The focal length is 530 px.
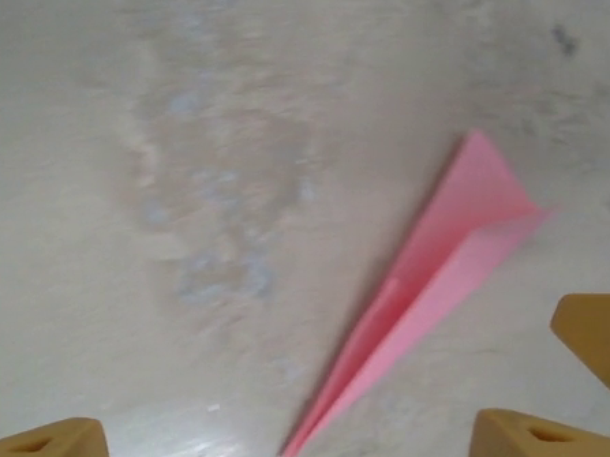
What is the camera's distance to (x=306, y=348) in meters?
0.233

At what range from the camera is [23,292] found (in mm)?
160

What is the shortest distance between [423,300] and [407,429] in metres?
0.068

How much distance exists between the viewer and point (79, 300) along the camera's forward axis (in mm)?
171

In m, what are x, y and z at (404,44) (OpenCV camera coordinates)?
(0.048, -0.090, 0.264)

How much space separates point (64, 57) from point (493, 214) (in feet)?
0.809

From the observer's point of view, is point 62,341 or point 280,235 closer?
point 62,341

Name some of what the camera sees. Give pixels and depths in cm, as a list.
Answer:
- paper plane [430, 280]: 28.4 cm

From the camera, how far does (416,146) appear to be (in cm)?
27.3

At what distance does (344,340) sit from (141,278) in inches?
4.13

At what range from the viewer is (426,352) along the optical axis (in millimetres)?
287

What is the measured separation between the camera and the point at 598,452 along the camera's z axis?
0.242 feet

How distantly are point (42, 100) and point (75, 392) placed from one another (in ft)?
0.311

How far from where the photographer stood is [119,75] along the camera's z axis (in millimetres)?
176

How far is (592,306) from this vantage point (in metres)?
0.187

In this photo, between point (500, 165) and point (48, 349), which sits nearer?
point (48, 349)

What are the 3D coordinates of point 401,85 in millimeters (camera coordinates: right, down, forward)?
(47, -70, 264)

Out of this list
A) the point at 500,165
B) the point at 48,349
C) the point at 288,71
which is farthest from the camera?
the point at 500,165
